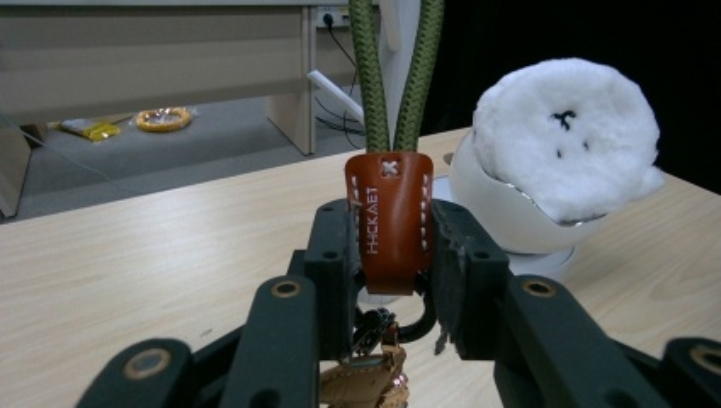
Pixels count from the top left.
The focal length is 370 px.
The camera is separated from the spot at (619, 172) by 280 millimeters.
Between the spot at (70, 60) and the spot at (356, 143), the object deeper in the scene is the spot at (356, 143).
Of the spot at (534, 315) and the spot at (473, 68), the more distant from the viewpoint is the spot at (473, 68).
